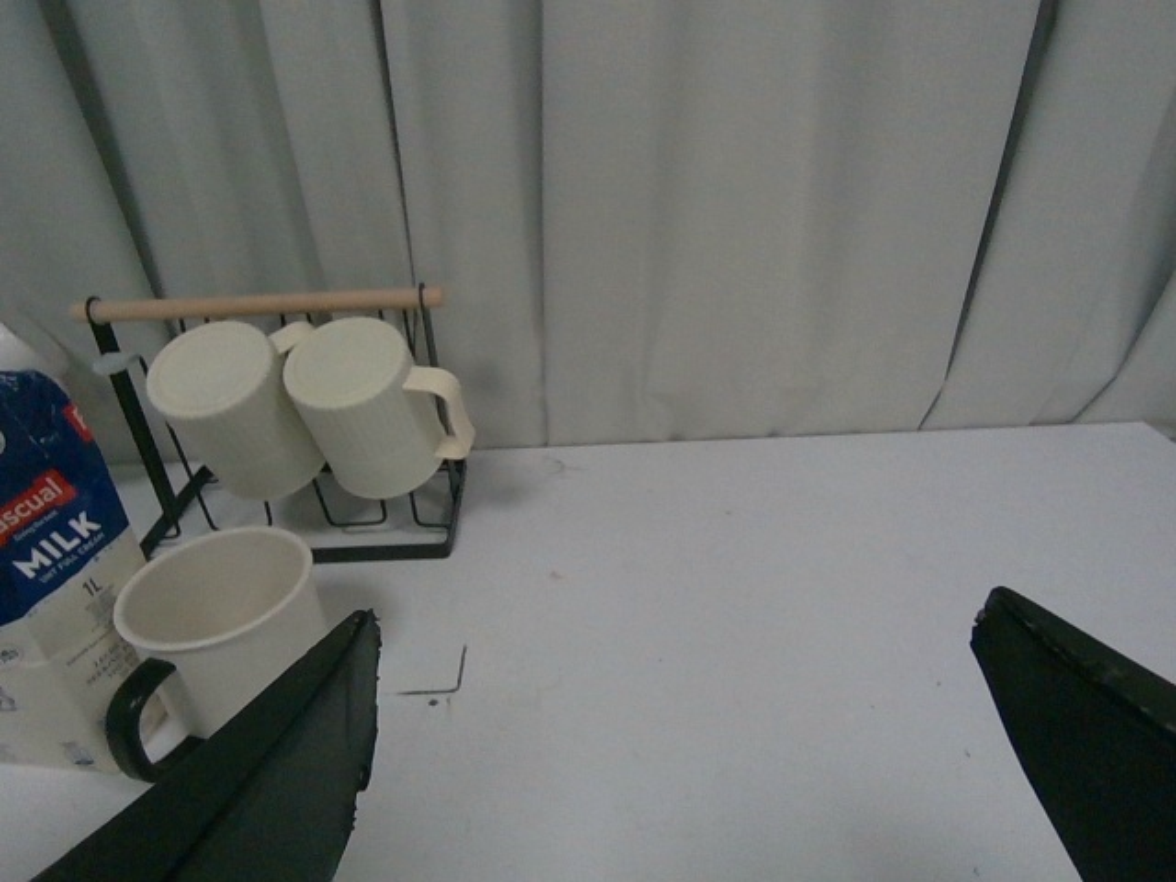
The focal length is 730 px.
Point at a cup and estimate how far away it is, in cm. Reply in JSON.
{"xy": [214, 381], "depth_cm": 42.4}
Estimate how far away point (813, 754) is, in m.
0.379
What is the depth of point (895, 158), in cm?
50.3
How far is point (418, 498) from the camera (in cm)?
58.5
